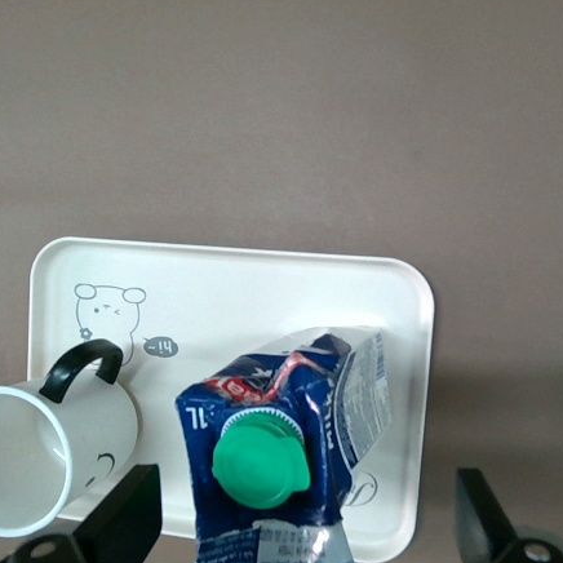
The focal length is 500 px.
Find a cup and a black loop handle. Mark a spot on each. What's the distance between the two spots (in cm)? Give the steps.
Cup: pixel (25, 446), depth ~ 36.5 cm
Black loop handle: pixel (102, 349), depth ~ 34.1 cm
Gap across the image ~ 10.2 cm
Depth gap = 36.5 - 34.1 = 2.4 cm
Straight-line distance = sqrt(gap across the image**2 + depth gap**2) = sqrt(10.2**2 + 2.4**2) = 10.5 cm
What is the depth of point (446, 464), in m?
0.36
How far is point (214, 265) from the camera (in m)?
0.37
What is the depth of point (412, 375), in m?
0.35
